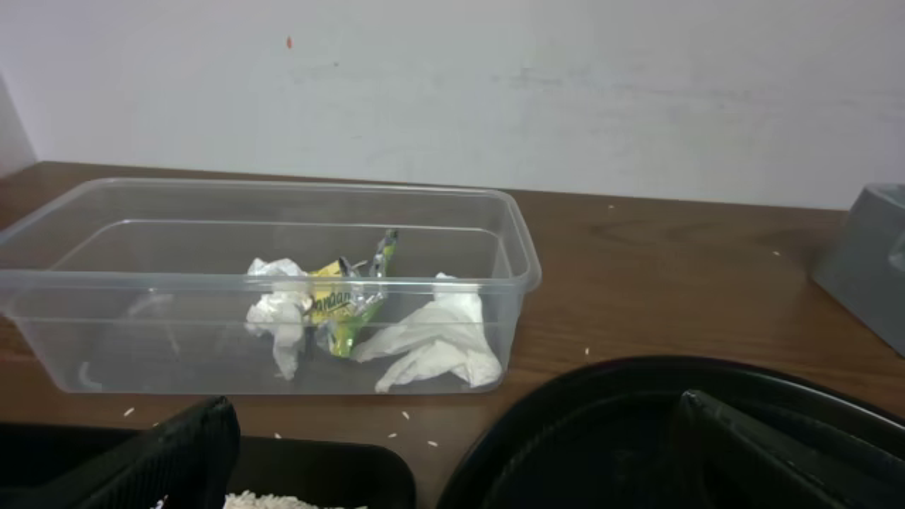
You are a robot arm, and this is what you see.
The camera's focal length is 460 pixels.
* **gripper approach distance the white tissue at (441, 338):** 6.5 in.
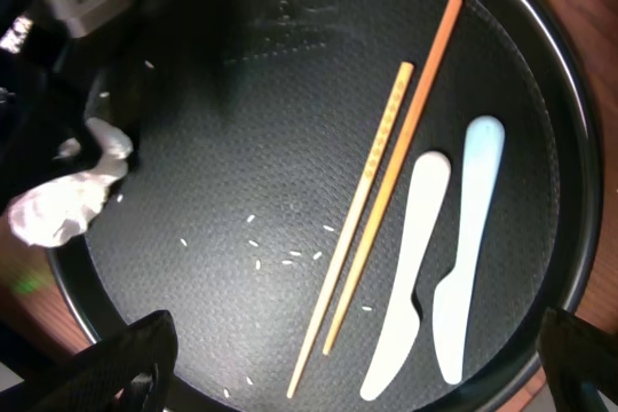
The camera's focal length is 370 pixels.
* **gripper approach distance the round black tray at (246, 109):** 6.9 in.
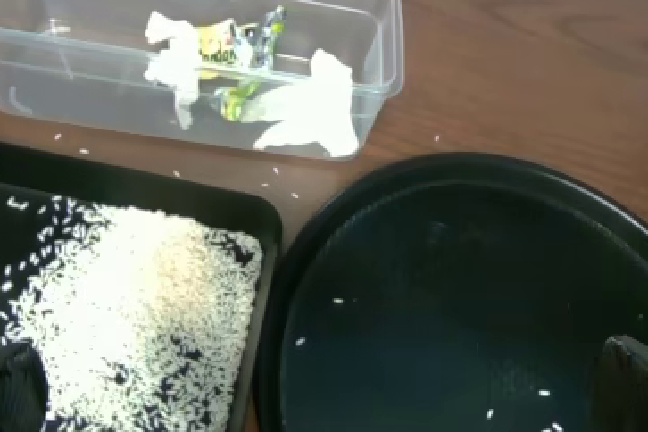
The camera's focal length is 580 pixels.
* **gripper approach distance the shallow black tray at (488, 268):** 11.5 in.
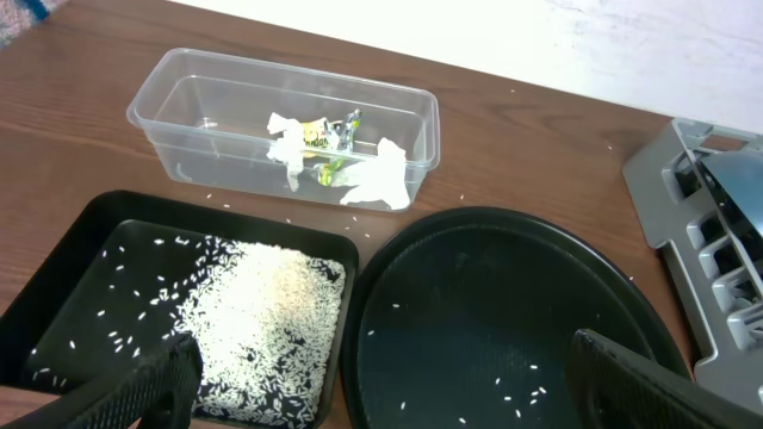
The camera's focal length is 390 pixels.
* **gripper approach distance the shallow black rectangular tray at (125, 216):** 11.6 in.
